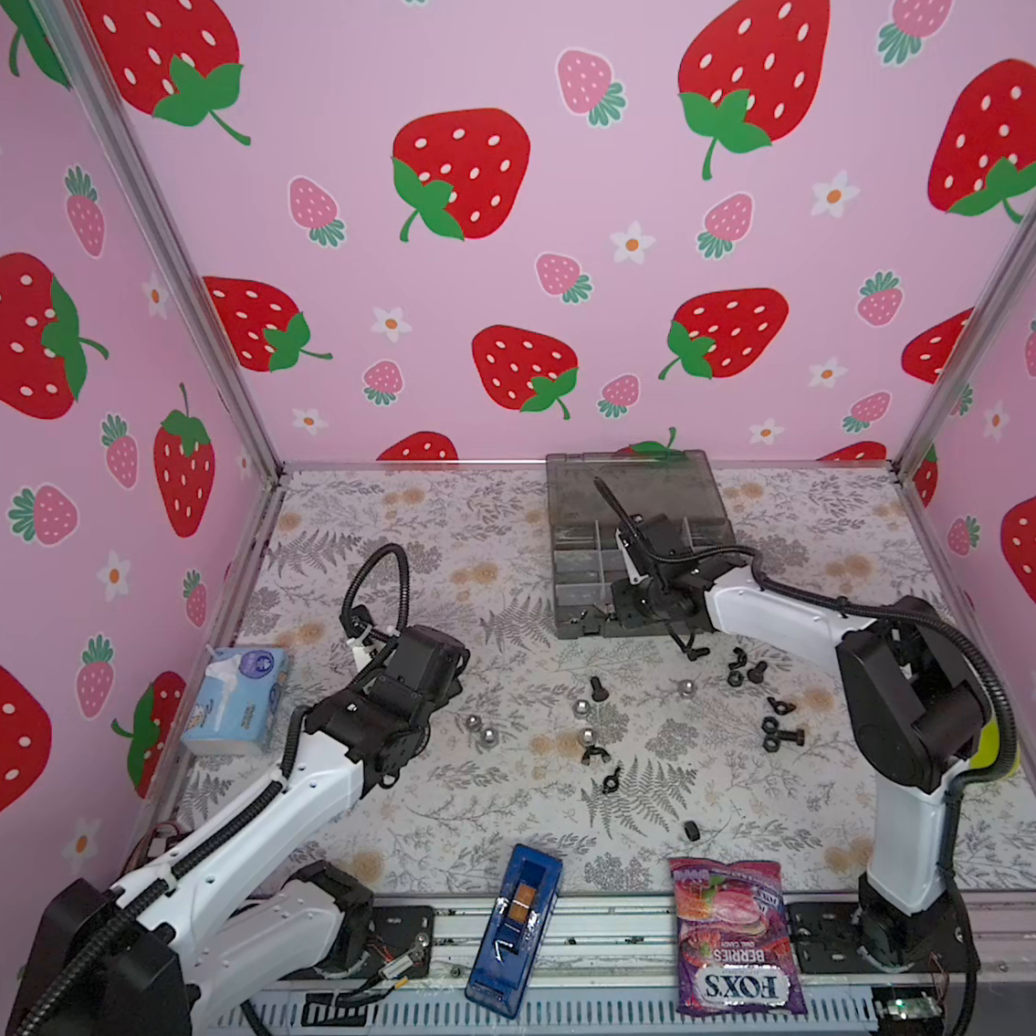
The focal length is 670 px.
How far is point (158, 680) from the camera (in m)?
0.929
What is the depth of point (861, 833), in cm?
83.2
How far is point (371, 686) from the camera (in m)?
0.645
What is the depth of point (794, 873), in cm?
80.2
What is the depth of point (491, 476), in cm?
121.8
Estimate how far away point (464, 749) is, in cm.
90.3
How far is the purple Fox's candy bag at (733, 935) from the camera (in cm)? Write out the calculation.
Edge pixels: (674, 938), (792, 932)
Actual size: about 12.9 cm
Apparent size = sqrt((792 - 674)^2 + (938 - 932)^2) = 118 px
Depth = focal length * actual size / apparent size = 670 * 12.9 / 118 = 73.2 cm
